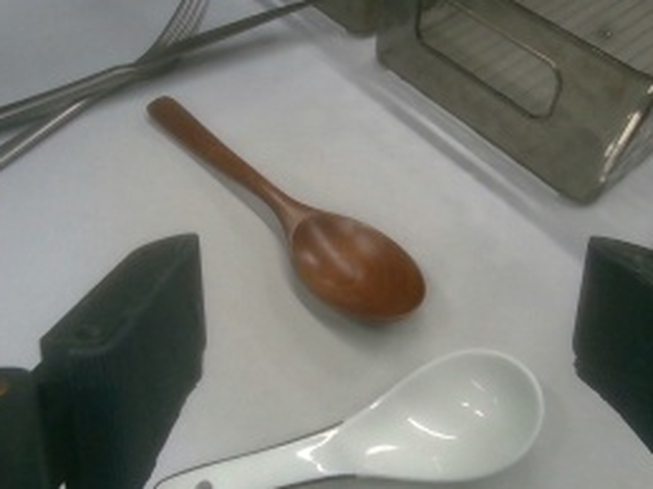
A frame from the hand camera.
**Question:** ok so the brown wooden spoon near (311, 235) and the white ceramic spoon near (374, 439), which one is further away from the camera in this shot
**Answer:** Of the brown wooden spoon near (311, 235) and the white ceramic spoon near (374, 439), the one with the larger depth is the brown wooden spoon.

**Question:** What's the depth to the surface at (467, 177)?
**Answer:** In camera coordinates, the surface at (467, 177) has a depth of 26.8 centimeters.

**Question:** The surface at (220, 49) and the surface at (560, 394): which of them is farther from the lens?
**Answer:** Between the surface at (220, 49) and the surface at (560, 394), the object deeper in the scene is the surface at (220, 49).

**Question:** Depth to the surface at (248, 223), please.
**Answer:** Measured from the camera, the surface at (248, 223) is 25.4 centimeters away.

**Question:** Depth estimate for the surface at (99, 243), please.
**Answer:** Looking through the camera, the surface at (99, 243) is about 24.9 centimeters away.

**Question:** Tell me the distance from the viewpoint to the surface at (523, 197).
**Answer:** The surface at (523, 197) is at a depth of 26.0 centimeters.

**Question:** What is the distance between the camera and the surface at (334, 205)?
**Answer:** The camera is separated from the surface at (334, 205) by 25.9 centimeters.

